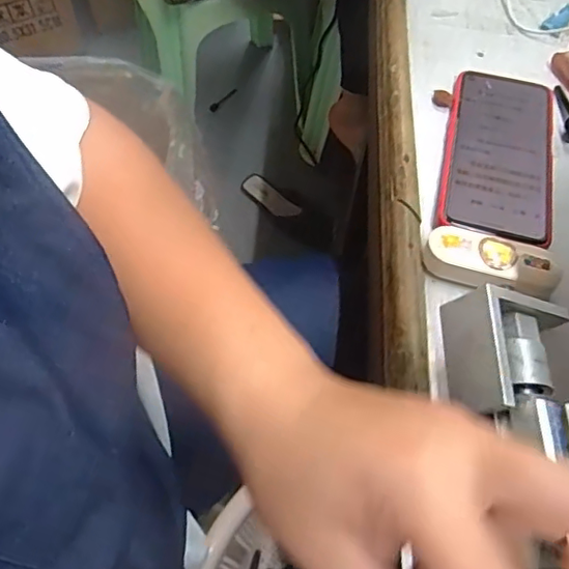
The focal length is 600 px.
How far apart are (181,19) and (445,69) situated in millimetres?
647

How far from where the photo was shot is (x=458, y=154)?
1.458ft

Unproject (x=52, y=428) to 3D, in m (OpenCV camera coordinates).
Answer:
(-0.085, 0.050, 0.226)

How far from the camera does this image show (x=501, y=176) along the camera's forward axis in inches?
17.10

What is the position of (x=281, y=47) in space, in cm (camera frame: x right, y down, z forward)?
(-0.8, -63.6, 150.4)

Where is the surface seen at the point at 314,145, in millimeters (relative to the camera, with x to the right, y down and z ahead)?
(64, -305, 1251)

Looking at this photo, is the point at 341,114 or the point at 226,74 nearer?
the point at 341,114

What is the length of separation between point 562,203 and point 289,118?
3.254 feet

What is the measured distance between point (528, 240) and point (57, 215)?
0.307 metres

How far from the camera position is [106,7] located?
134.1cm

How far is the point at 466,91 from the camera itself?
47.8 centimetres

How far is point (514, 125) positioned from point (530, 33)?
0.400ft

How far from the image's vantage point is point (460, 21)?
0.523 meters

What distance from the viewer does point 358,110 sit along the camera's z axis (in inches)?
39.83

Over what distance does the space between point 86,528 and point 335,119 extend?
0.934 metres

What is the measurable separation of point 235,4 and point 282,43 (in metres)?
0.603

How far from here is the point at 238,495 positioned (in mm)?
518

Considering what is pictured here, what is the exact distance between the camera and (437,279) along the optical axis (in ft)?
1.350

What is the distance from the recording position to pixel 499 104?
47.0 centimetres

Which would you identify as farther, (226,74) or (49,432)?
(226,74)

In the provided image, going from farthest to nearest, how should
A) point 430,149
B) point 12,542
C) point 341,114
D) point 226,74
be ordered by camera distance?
1. point 226,74
2. point 341,114
3. point 430,149
4. point 12,542

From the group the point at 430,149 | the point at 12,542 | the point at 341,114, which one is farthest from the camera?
the point at 341,114

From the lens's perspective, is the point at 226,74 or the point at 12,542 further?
the point at 226,74
